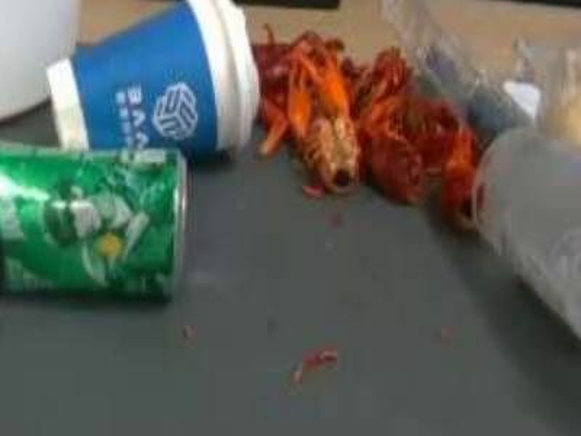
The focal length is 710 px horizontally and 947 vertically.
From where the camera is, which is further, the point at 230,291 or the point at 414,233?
the point at 414,233

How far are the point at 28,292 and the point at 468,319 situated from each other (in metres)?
0.224

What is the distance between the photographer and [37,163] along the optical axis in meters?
0.322

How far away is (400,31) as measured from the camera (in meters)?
0.557

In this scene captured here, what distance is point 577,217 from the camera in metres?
0.347

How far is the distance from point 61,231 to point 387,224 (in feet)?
0.668

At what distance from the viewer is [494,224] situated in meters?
0.406

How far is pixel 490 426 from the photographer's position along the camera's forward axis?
1.055 feet

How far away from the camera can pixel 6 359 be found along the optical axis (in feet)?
1.007

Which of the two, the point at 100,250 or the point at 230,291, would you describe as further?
the point at 230,291

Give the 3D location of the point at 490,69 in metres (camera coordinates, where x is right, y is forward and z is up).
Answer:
(0.190, 0.689, 0.108)

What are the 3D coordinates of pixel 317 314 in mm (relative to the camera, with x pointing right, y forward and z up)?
(13, 364, -36)

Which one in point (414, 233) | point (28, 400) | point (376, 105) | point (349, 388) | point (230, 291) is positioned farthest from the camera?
point (376, 105)

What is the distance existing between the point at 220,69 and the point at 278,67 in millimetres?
115

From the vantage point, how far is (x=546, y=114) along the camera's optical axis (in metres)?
0.531

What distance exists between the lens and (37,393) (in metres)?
0.296

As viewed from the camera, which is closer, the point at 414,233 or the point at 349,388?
the point at 349,388

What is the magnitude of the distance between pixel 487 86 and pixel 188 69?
0.740 ft

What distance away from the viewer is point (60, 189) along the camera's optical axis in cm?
31.9

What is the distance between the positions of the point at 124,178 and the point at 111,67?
10.8 cm

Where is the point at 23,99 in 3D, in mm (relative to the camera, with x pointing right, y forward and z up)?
(-184, 473, 61)

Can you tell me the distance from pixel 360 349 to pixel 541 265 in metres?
0.099

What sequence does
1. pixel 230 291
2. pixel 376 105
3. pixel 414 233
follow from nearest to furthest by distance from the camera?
pixel 230 291
pixel 414 233
pixel 376 105
